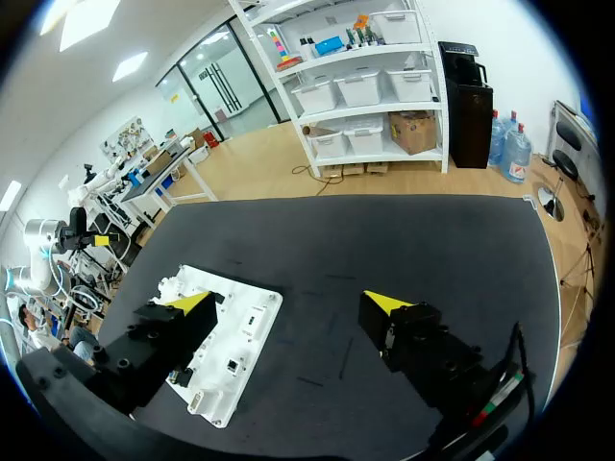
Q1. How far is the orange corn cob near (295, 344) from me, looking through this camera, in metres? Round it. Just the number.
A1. can't see any orange corn cob

Q2. Find any board and give the pixel.
A2. (259, 316)

